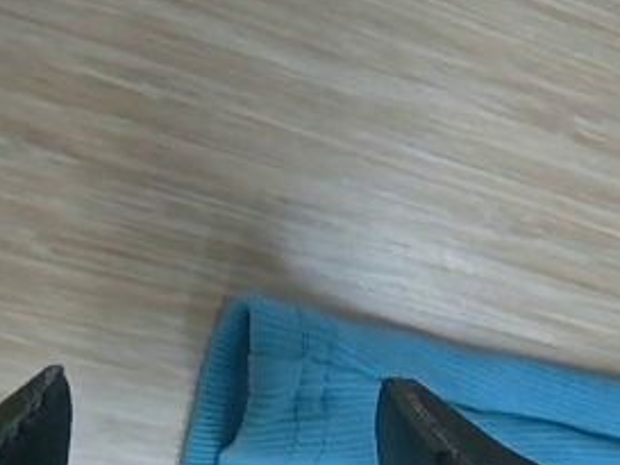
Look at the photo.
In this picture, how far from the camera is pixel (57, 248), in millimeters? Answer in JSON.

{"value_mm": 164}

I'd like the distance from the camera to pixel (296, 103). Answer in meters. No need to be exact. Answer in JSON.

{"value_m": 0.17}

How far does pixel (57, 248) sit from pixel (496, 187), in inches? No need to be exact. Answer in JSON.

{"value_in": 3}

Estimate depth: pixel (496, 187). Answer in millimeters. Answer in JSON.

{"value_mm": 185}

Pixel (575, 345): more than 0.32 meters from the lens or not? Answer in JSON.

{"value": false}

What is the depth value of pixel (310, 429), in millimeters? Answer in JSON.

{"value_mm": 183}

